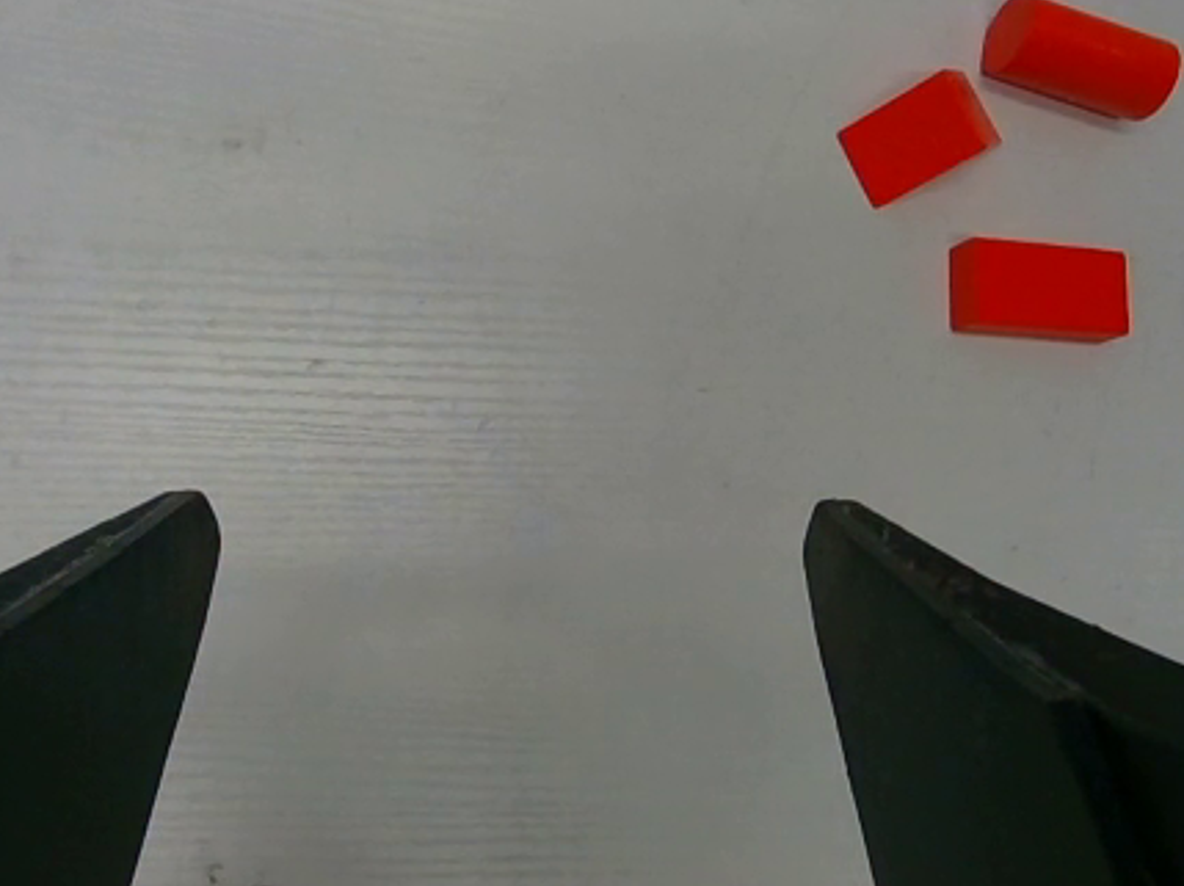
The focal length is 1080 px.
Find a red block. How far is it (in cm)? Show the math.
Location: (1039, 288)
Edges: (951, 283), (1127, 296)
Span in the image = √((1127 − 951)² + (296 − 283)²) = 176 px
True span ≈ 5.2 cm
Distance from the camera = focal length × true span ÷ span in the image = 1080 × 5.2 ÷ 176 = 31.9 cm
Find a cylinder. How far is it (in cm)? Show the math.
Location: (1080, 56)
Edges: (990, 29), (1173, 90)
Span in the image = √((1173 − 990)² + (90 − 29)²) = 193 px
True span ≈ 5.5 cm
Distance from the camera = focal length × true span ÷ span in the image = 1080 × 5.5 ÷ 193 = 30.8 cm
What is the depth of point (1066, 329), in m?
0.303
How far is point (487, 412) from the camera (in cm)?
28.0
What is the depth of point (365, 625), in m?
0.268
